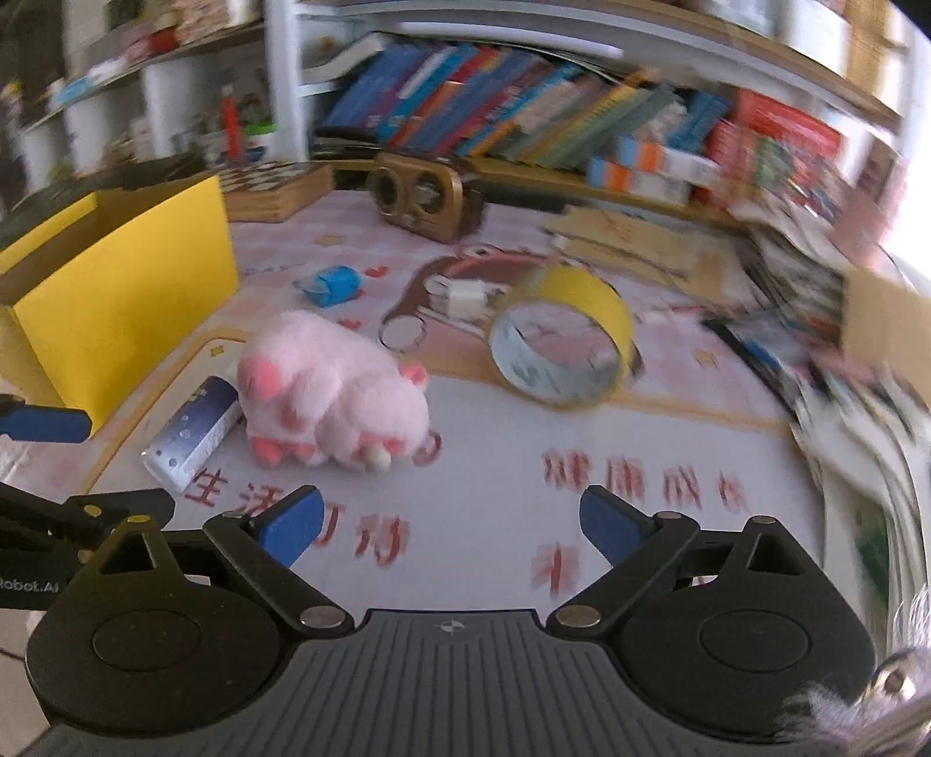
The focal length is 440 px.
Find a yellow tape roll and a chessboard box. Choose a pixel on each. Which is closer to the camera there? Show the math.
Yellow tape roll: pixel (557, 385), depth ~ 28.7 cm
Chessboard box: pixel (260, 206), depth ~ 49.6 cm
Depths: 28.7 < 49.6
Closer: yellow tape roll
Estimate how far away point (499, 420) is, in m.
0.269
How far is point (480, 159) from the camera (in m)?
0.612
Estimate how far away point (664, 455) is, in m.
0.250
